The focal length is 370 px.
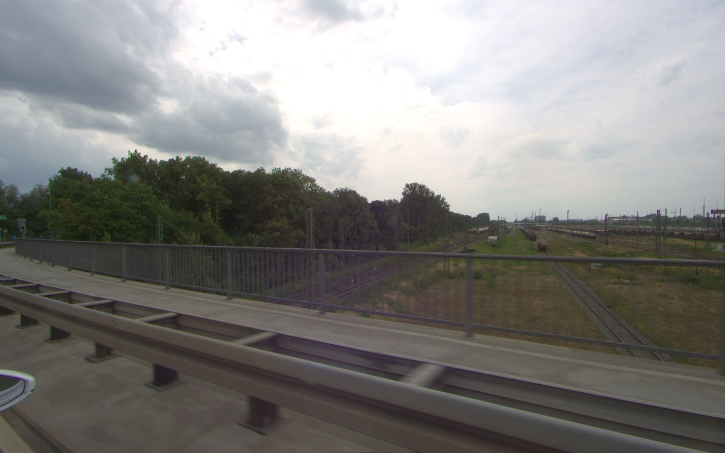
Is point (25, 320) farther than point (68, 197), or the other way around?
point (68, 197)

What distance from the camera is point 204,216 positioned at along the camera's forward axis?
3011 inches

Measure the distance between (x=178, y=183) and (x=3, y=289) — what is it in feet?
252

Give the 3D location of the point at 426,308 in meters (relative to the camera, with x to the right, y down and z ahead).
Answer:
(7.43, 8.51, 43.50)

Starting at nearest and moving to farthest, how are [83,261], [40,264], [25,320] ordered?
[25,320] < [83,261] < [40,264]

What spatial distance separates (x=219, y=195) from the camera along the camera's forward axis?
7619 cm

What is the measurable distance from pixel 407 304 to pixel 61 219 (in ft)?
158

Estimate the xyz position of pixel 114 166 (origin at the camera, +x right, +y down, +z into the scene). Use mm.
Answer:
(-47896, -12385, 71434)

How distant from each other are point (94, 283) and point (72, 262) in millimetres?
4641

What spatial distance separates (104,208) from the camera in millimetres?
51512

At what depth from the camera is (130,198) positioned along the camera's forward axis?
59805mm

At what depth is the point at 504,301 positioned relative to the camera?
47101 mm

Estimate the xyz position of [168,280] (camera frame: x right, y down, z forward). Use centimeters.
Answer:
(-446, 104, 853)

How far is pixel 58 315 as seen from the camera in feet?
13.4

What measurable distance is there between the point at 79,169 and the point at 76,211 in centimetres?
2308

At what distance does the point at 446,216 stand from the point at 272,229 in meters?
31.3

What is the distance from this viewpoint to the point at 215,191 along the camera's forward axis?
75099 millimetres

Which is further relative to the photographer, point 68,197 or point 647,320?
point 68,197

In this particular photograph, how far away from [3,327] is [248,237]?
6911 centimetres

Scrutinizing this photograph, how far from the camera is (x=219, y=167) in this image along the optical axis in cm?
7973

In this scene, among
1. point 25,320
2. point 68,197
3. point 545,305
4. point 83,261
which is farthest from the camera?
point 68,197

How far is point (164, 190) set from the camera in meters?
73.7

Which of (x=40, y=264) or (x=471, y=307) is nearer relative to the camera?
(x=40, y=264)
